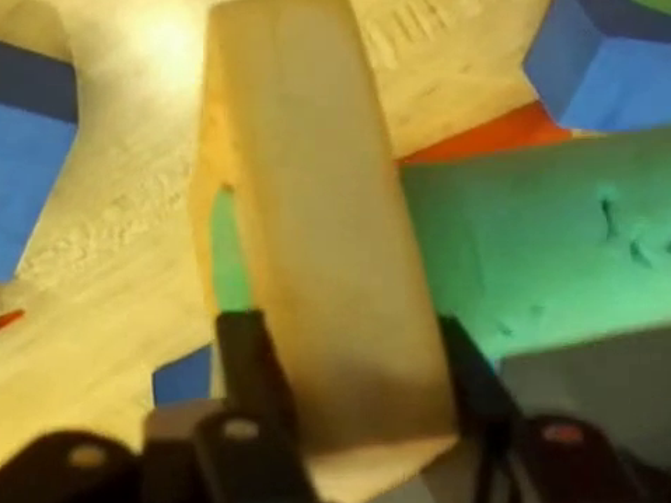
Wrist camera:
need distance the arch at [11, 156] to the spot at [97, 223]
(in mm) 77 millimeters.
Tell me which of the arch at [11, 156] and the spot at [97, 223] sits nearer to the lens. The arch at [11, 156].
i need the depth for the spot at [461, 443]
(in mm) 154 millimeters.
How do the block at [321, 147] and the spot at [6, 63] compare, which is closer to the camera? The block at [321, 147].
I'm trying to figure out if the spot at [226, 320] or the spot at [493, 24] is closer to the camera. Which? The spot at [226, 320].
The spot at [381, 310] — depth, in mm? 162 millimeters.
